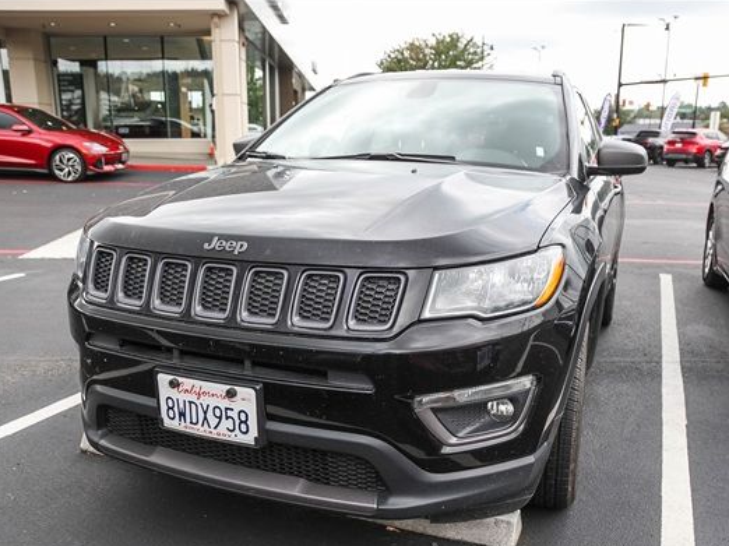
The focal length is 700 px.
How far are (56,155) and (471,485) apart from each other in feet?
45.1

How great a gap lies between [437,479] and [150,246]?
118cm

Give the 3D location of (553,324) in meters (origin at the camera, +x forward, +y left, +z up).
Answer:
(2.13, -0.58, -0.16)

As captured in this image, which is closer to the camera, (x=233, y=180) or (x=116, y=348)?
(x=116, y=348)

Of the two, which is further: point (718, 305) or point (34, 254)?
point (34, 254)

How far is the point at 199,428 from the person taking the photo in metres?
2.21

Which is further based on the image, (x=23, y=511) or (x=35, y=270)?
(x=35, y=270)

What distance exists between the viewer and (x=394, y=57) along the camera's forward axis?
5206cm

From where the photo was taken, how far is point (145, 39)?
20214 mm

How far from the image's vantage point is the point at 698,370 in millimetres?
4331

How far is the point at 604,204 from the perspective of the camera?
3.46 meters

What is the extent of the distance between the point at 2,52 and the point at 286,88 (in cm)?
1684

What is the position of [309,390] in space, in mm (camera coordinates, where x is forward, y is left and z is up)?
(2035, 159, -340)

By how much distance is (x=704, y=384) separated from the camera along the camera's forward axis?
4.10 meters

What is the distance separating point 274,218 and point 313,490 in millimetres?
862

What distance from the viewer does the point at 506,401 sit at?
207 cm

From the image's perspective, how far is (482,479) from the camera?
208 centimetres

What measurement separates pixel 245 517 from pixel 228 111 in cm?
1555

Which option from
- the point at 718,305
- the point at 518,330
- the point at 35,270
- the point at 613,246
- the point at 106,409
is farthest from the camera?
the point at 35,270

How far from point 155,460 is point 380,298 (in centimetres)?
97

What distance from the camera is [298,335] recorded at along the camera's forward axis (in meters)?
2.04

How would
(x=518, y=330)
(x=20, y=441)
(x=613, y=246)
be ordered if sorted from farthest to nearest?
(x=613, y=246), (x=20, y=441), (x=518, y=330)

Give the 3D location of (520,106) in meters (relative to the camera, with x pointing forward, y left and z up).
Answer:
(3.48, -0.77, 0.82)
